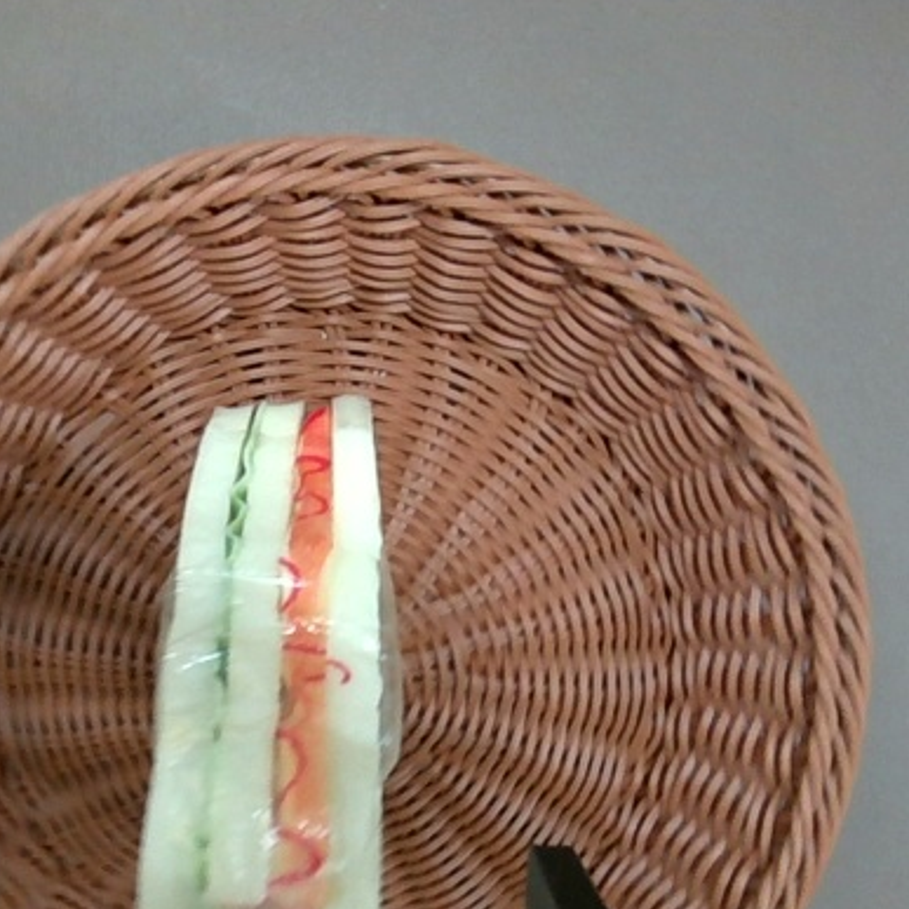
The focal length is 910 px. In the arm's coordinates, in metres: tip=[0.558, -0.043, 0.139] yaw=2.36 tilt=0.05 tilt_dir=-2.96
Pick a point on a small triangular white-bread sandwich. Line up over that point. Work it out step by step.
Small triangular white-bread sandwich: at (273, 710)
Going straight down, the gripper lands at: (268, 821)
Gap right in the picture ≈ 0.001 m
Gap up in the picture ≈ 0.018 m
Picture right, in the arm's axes = (cos(yaw), sin(yaw)) = (cos(2.36), sin(2.36)) = (-0.710, 0.704)
Picture up, in the arm's axes = (-sin(yaw), cos(yaw)) = (-0.704, -0.710)
Move = gap right × picture right + gap up × picture up = 0.001 × (-0.710, 0.704) + 0.018 × (-0.704, -0.710) = (-0.013, -0.012) m
Goal = tip + move = (0.558, -0.043) + (-0.013, -0.012) = (0.545, -0.055) m
Length of the move = √((-0.013)² + (-0.012)²) = 0.018 m
Lined up before moving (within 0.02 m)? 0.018 < 0.02, so yes
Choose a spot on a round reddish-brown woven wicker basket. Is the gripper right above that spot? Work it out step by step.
Round reddish-brown woven wicker basket: at (633, 581)
Going straight down, the gripper lands at: (268, 821)
Gap right in the picture ≈ 0.110 m
Gap up in the picture ≈ 0.033 m
Picture right, in the arm's axes = (cos(yaw), sin(yaw)) = (cos(2.36), sin(2.36)) = (-0.710, 0.704)
Picture up, in the arm's axes = (-sin(yaw), cos(yaw)) = (-0.704, -0.710)
Move = gap right × picture right + gap up × picture up = 0.110 × (-0.710, 0.704) + 0.033 × (-0.704, -0.710) = (-0.101, 0.054) m
Goal = tip + move = (0.558, -0.043) + (-0.101, 0.054) = (0.457, 0.011) m
Length of the move = √((-0.101)² + 0.054²) = 0.115 m
Lined up (within 0.02 m)? 0.115 ≥ 0.02, so no
